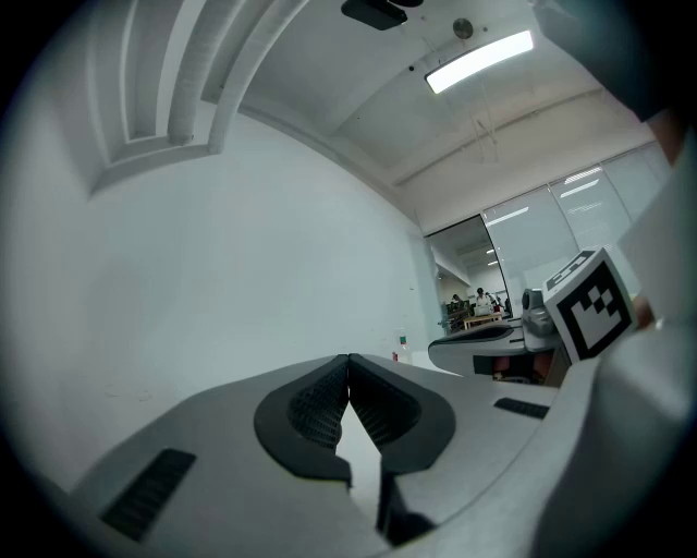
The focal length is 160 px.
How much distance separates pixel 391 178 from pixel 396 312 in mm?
2372

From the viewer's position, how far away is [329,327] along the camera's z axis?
0.824 meters

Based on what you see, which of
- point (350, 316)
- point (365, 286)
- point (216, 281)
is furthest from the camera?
point (365, 286)

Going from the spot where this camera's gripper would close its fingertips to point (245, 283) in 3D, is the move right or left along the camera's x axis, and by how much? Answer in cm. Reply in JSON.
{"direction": "left", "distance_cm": 42.1}

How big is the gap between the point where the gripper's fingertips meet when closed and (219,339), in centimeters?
62.5

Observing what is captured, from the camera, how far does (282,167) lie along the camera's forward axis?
838 mm

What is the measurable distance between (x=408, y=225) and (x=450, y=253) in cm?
177.2

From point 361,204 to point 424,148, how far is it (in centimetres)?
212.7

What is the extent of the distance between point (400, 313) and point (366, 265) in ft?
1.699

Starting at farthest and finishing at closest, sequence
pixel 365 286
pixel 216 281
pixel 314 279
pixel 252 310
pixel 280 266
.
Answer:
pixel 365 286 → pixel 314 279 → pixel 280 266 → pixel 252 310 → pixel 216 281

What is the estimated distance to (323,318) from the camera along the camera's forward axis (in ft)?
2.673

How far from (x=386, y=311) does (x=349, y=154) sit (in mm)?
1856

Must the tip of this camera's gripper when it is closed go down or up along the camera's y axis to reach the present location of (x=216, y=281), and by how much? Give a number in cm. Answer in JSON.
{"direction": "up", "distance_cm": 3.7}

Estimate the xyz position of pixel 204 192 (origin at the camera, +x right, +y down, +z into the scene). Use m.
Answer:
(-0.614, -0.362, 0.519)

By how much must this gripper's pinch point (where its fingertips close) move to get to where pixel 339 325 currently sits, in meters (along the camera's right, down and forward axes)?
(-0.059, 0.208, 0.761)

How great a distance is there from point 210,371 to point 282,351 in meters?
0.289

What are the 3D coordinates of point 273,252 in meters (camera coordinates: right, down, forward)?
(-0.341, -0.115, 0.709)

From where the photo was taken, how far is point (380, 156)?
2.201 meters

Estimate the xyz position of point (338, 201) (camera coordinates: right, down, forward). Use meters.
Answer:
(-0.076, -0.553, 1.126)

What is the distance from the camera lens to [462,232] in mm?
2534

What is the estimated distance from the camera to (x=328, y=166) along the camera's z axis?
3.811ft

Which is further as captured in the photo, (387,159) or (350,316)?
(387,159)

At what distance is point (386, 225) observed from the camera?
1546mm

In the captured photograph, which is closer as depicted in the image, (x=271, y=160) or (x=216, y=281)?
(x=216, y=281)

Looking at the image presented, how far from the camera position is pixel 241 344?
0.529 metres

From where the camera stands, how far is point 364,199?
1.388m
